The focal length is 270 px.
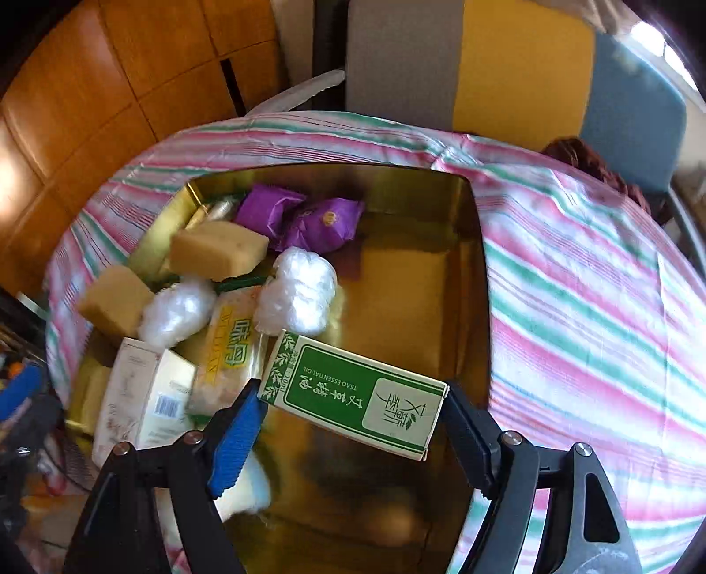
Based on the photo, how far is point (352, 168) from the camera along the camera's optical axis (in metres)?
0.200

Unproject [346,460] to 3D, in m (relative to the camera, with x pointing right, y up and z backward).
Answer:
(-0.003, -0.090, -0.144)

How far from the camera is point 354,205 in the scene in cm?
21.0

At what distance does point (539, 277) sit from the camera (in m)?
0.189

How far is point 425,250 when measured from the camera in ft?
0.689

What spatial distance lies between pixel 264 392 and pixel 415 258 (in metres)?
0.154

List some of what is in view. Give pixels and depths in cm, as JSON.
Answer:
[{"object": "white carton", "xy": [137, 398], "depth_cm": 11.7}, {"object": "yellow snack bag", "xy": [232, 349], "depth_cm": 15.8}, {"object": "gold tin", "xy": [479, 265], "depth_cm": 14.9}, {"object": "green-and-white box", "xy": [355, 393], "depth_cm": 10.0}]

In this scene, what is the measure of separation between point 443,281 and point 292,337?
0.422ft

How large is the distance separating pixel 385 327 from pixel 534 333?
11.3cm

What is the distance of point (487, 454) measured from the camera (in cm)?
6.7

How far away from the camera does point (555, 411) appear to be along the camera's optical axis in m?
0.139

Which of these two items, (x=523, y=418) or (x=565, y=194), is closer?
(x=523, y=418)

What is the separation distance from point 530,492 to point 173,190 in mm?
496

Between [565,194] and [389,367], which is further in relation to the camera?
[565,194]

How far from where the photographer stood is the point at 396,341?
17.7cm

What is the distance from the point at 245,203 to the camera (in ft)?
0.692

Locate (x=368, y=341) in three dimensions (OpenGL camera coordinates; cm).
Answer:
(1.1, -2.2, -17.9)

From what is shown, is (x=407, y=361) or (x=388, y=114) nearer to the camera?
(x=407, y=361)
